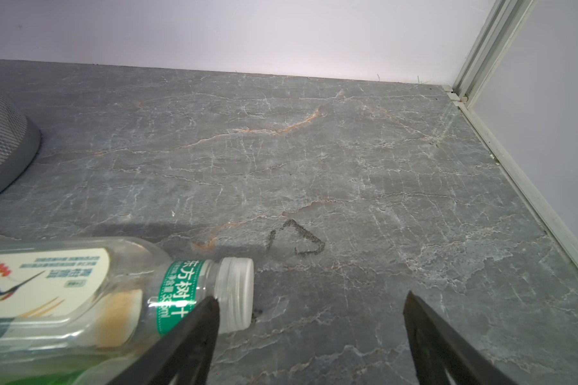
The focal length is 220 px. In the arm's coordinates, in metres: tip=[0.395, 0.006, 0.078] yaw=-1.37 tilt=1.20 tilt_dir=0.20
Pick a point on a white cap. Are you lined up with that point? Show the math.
White cap: at (236, 271)
Spot straight below the gripper: (308, 338)
Error right in the image ≈ -0.044 m
Error up in the image ≈ 0.025 m
Image right, in the arm's axes = (cos(yaw), sin(yaw)) = (cos(-1.37), sin(-1.37)) = (0.199, -0.980)
Image up, in the arm's axes = (-sin(yaw), cos(yaw)) = (0.980, 0.199)
Move = error right × image right + error up × image up = -0.044 × (0.199, -0.980) + 0.025 × (0.980, 0.199) = (0.016, 0.048) m
Target = tip + move = (0.395, 0.006) + (0.016, 0.048) = (0.411, 0.054) m
Length of the move = √(0.016² + 0.048²) = 0.051 m
Lined up (within 0.02 m)? 0.051 ≥ 0.02, so no
